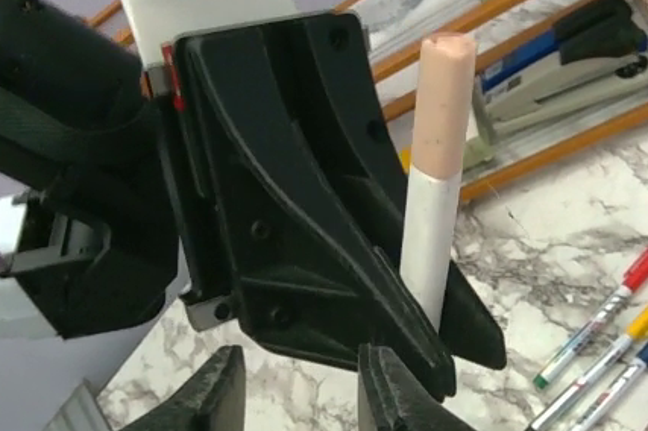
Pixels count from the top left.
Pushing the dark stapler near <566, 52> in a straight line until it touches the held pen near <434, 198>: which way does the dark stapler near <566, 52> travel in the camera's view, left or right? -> left
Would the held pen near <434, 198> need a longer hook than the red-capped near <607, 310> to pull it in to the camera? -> no
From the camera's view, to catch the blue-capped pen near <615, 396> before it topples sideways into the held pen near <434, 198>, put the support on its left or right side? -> left
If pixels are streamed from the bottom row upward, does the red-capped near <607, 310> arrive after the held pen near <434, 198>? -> no
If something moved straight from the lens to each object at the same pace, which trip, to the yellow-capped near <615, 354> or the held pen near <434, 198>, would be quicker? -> the held pen
